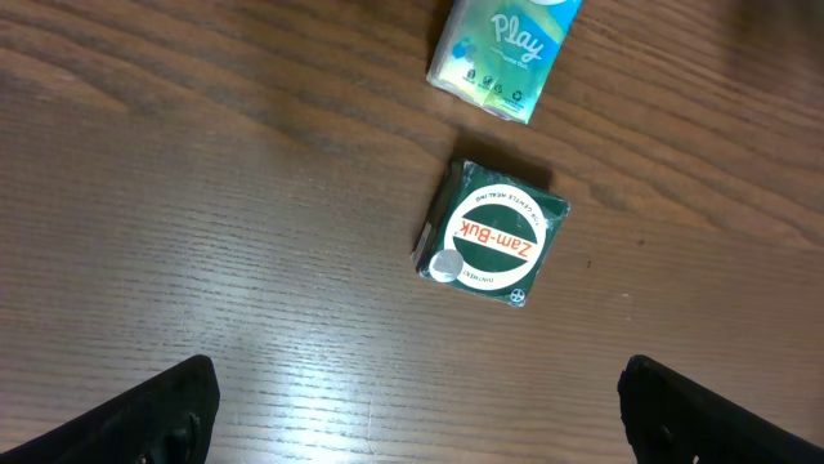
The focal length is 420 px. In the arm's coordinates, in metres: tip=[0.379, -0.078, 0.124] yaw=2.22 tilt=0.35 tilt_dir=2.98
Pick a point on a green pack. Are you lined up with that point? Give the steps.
Green pack: at (496, 218)
Where the gripper would land: (349, 243)
Gap right in the picture ≈ 0.069 m
Gap up in the picture ≈ 0.015 m
Picture right, in the arm's axes = (cos(yaw), sin(yaw)) = (cos(2.22), sin(2.22)) = (-0.605, 0.797)
Picture up, in the arm's axes = (-sin(yaw), cos(yaw)) = (-0.797, -0.605)
Move = gap right × picture right + gap up × picture up = 0.069 × (-0.605, 0.797) + 0.015 × (-0.797, -0.605) = (-0.054, 0.046) m
Target = tip + move = (0.379, -0.078) + (-0.054, 0.046) = (0.325, -0.032) m
Distance to move = √((-0.054)² + 0.046²) = 0.071 m
Lined up (within 0.02 m)? 0.071 ≥ 0.02, so no
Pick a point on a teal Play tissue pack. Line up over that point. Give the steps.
Teal Play tissue pack: at (505, 34)
Where the gripper would land: (349, 243)
Gap right in the picture ≈ 0.066 m
Gap up in the picture ≈ 0.098 m
Picture right, in the arm's axes = (cos(yaw), sin(yaw)) = (cos(2.22), sin(2.22)) = (-0.605, 0.797)
Picture up, in the arm's axes = (-sin(yaw), cos(yaw)) = (-0.797, -0.605)
Move = gap right × picture right + gap up × picture up = 0.066 × (-0.605, 0.797) + 0.098 × (-0.797, -0.605) = (-0.118, -0.007) m
Target = tip + move = (0.379, -0.078) + (-0.118, -0.007) = (0.261, -0.085) m
Distance to move = √((-0.118)² + (-0.007)²) = 0.118 m
Lined up before the move (within 0.02 m)? 0.118 ≥ 0.02, so no
